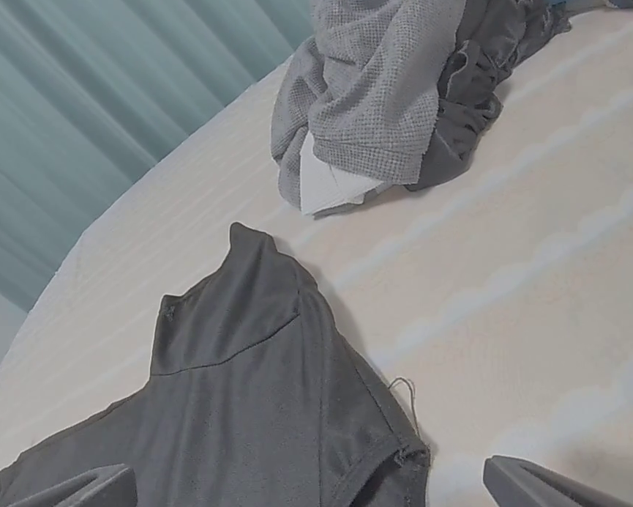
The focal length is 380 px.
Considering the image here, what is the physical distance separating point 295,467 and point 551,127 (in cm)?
27.0

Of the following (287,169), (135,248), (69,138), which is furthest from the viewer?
(69,138)

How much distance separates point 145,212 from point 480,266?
2.700ft

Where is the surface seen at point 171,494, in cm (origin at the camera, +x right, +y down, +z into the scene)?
(-9.3, 15.4, 20.6)

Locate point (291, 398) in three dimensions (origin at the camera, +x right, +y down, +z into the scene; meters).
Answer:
(-0.014, 0.084, 0.210)

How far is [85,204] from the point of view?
172.6 cm

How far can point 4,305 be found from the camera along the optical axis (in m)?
2.093

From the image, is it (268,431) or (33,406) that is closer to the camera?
(268,431)

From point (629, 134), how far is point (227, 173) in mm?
547

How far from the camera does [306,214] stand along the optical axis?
1.089 feet

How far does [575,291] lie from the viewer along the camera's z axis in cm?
15.7

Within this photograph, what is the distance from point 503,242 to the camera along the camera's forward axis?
0.661 feet

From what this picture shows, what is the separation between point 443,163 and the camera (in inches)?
10.30

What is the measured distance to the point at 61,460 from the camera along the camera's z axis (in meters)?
0.318

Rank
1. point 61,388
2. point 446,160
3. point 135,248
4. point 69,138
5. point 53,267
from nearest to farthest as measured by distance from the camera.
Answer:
point 446,160, point 61,388, point 135,248, point 69,138, point 53,267

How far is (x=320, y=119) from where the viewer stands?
26.9 cm

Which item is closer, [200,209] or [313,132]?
[313,132]

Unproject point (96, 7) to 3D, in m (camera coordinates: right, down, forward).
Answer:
(-0.830, -0.961, 1.188)

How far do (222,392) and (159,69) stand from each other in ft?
4.938

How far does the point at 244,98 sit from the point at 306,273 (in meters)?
0.997

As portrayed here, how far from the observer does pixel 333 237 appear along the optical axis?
30.5cm

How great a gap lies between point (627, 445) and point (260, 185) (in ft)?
1.448
